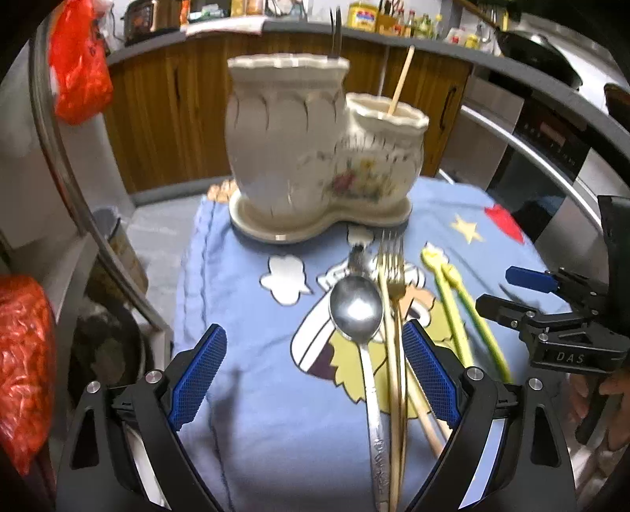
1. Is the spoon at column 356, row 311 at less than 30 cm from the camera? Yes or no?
Yes.
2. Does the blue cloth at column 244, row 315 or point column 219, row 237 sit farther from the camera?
Point column 219, row 237.
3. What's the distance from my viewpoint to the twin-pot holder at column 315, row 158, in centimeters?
14.7 cm.
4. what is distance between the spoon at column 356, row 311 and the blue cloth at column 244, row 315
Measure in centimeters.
8.1 cm.
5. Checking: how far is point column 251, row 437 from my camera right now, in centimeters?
11.3 cm.
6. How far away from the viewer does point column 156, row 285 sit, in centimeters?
73.3 cm.
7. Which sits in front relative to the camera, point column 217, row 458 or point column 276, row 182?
Point column 217, row 458.
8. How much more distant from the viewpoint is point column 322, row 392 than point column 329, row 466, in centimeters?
3.3 cm.
